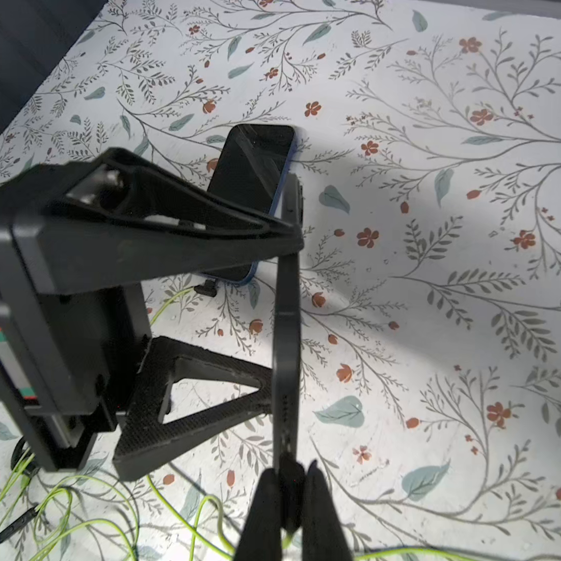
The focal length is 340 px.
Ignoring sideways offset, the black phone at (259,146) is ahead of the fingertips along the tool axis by 27 centimetres.
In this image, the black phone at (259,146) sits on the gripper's left.
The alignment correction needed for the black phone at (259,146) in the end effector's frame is 4 centimetres to the left and 6 centimetres up.
